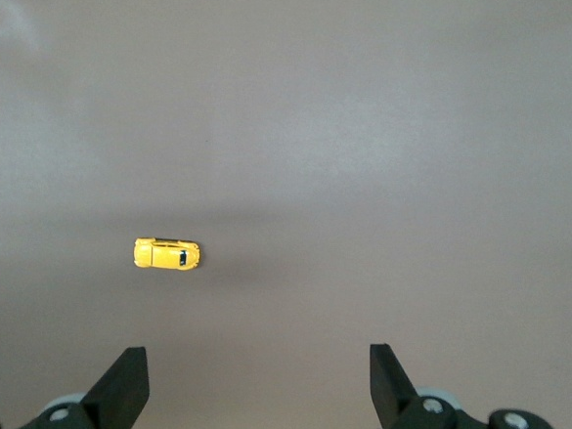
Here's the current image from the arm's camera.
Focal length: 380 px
how far away is the surface at <184, 396> from the camera in this shot
A rough figure will do. Answer in a sentence. -> It's roughly 65 cm from the lens.
Guess how far the surface at <157, 317> is from the lens. A rough figure will do. Tell me briefly. -> Close to 64 cm.
Looking at this photo, what's the depth of the car near <165, 254>? A rough figure will do. Tell me briefly. -> Around 59 cm.
Quick one: depth of the surface at <182, 89>? A rough figure will do. Tell me briefly. -> 59 cm, roughly.
How far does the car near <165, 254> sit from the surface at <157, 317>? A rough figure will do. Tell me briefly. -> Somewhere around 12 cm.
How far from the camera would you say the surface at <120, 137> is? A rough figure will do. Answer in a sentence. -> It's 60 cm away.
